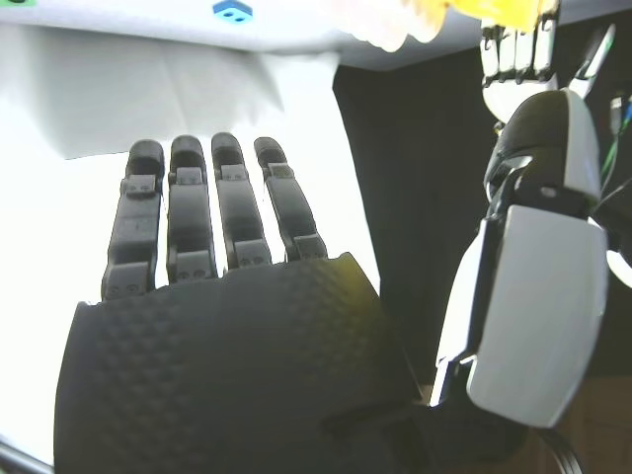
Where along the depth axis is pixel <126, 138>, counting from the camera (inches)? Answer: Around 15.7 inches
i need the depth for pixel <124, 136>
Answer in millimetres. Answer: Around 397 millimetres
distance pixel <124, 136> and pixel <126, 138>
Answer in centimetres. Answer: Around 0.3 centimetres
